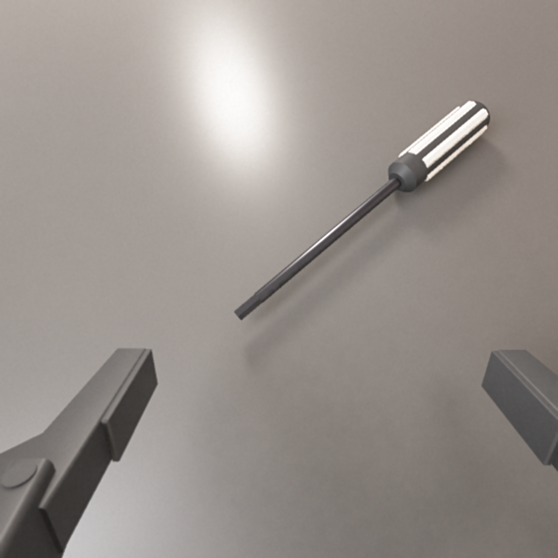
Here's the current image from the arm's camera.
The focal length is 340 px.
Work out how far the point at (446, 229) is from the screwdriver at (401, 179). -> 2.7 cm
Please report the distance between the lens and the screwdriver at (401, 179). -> 13.6 cm
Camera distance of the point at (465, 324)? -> 11.9 cm
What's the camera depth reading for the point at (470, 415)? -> 10.7 cm
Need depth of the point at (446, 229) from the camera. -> 13.5 cm
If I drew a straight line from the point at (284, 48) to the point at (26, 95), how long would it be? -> 16.1 cm
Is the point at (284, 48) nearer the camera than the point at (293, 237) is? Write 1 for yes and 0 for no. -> 0
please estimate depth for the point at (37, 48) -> 23.0 cm
